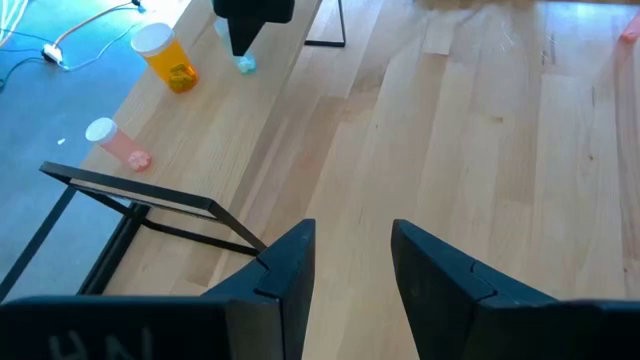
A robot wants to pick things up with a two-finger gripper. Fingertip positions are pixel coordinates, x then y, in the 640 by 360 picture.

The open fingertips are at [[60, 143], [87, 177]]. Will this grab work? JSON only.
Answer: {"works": false, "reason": "misses"}

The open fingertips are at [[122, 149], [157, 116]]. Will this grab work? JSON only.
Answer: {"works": false, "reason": "finger_hits_object"}

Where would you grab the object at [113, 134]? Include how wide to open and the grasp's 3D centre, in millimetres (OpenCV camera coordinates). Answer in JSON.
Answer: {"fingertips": [[101, 164], [139, 130]], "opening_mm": 48, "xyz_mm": [-201, -36, 320]}

